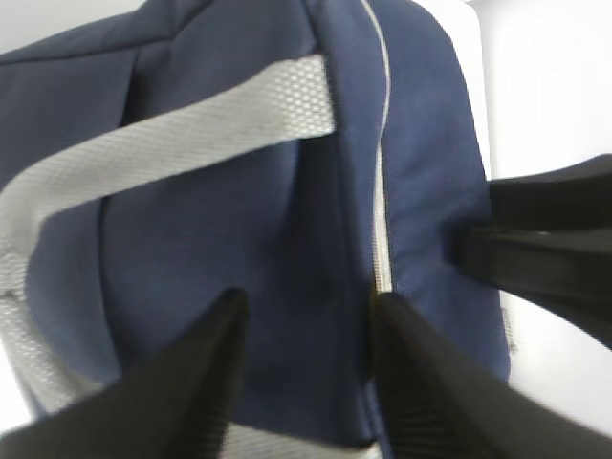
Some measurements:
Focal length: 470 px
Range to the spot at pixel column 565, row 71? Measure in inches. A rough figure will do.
About 26 in.
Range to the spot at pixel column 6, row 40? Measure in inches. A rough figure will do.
About 10 in.
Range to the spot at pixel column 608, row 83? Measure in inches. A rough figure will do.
About 24 in.
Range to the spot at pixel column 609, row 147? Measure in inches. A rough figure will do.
About 24 in.
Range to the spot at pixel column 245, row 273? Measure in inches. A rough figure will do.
About 5 in.
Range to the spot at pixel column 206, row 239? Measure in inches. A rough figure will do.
About 5 in.
